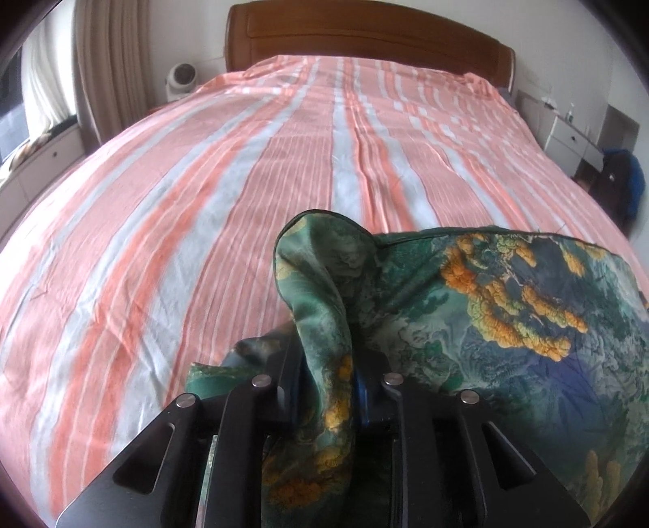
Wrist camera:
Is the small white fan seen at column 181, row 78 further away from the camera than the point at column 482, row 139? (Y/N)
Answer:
Y
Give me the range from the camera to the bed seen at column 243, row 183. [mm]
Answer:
approx. 211 mm
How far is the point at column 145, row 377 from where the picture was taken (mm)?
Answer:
approx. 94 mm
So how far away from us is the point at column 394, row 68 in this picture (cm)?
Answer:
approx. 83.1 cm
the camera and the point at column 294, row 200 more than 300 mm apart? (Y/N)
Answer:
N
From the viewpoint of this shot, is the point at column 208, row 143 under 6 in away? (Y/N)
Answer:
N
